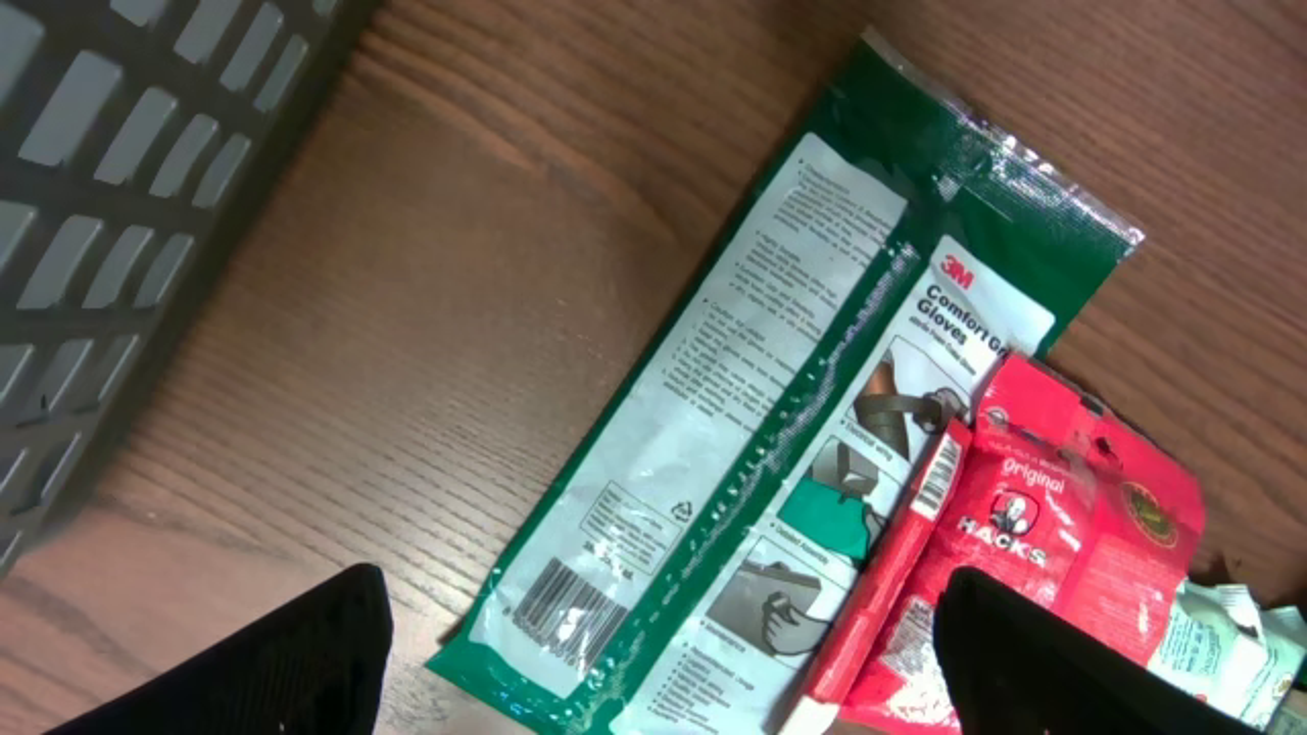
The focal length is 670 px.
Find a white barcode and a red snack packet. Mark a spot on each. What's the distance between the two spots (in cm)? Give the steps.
White barcode: pixel (568, 615), depth ≈ 25.9 cm
Red snack packet: pixel (1073, 513), depth ≈ 24.8 cm
Offset in the image plane ≈ 19.6 cm
Depth offset = 25.9 - 24.8 = 1.1 cm
Straight-line distance = √(offset in the image plane² + depth offset²) = √(19.6² + 1.1²) = 19.6 cm
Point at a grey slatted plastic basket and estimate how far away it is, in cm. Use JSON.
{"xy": [166, 90], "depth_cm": 16.2}
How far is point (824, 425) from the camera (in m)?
0.258
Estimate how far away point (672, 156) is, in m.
0.271
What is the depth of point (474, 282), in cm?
26.8
